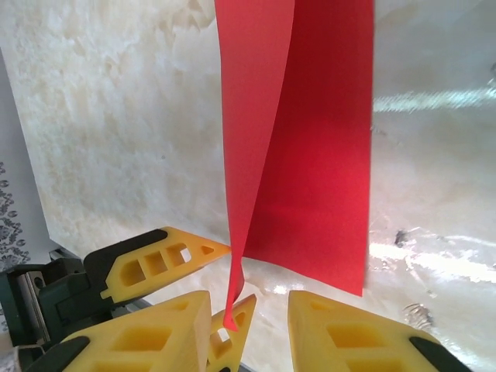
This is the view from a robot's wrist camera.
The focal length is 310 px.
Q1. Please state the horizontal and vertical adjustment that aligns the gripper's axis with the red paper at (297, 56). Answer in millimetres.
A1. Go 25 mm right and 66 mm up.

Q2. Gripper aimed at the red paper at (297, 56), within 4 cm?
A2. nope

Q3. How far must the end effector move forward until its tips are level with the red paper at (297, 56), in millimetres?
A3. The red paper at (297, 56) is 103 mm ahead.

